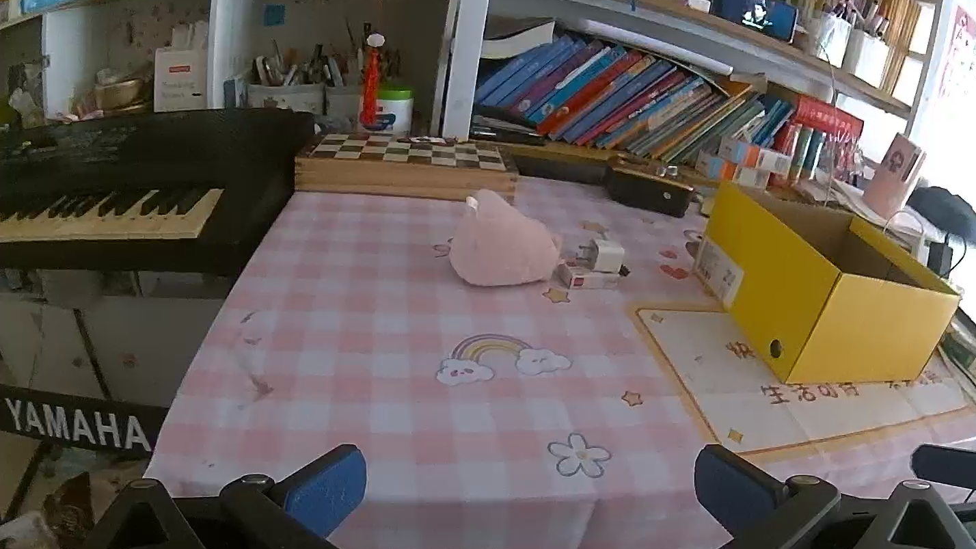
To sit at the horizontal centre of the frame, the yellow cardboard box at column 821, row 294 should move left.
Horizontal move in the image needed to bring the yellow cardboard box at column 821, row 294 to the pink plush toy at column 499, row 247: left.
